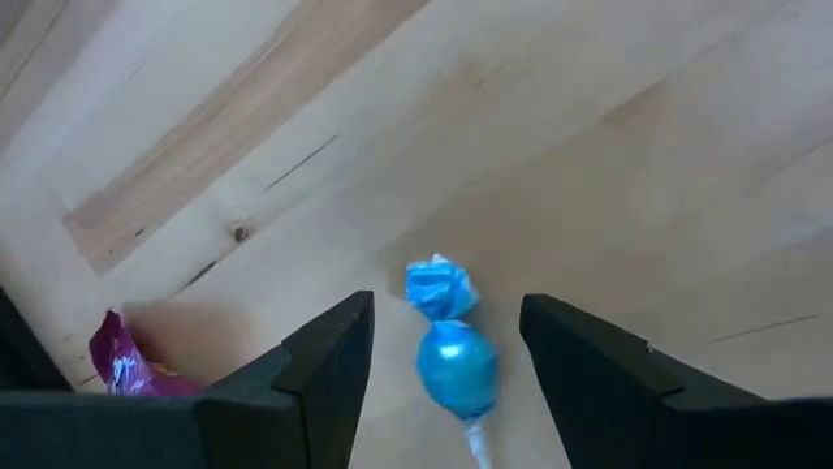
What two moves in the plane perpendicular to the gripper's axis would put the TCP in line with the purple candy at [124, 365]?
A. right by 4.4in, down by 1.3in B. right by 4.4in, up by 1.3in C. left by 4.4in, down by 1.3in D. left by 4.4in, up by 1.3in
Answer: C.
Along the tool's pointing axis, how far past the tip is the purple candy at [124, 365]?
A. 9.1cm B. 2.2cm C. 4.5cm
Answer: B.
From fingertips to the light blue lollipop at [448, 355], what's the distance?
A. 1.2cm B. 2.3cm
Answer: A.
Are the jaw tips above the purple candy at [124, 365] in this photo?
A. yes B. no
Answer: A.
